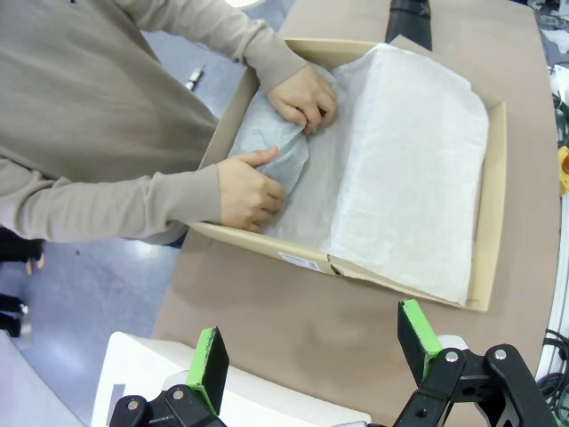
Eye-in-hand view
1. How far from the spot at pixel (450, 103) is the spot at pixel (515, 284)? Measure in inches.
about 11.1 inches
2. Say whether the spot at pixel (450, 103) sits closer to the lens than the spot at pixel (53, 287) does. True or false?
true
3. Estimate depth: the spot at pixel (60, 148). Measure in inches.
about 15.4 inches
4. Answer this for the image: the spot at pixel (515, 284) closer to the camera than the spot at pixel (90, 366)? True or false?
true
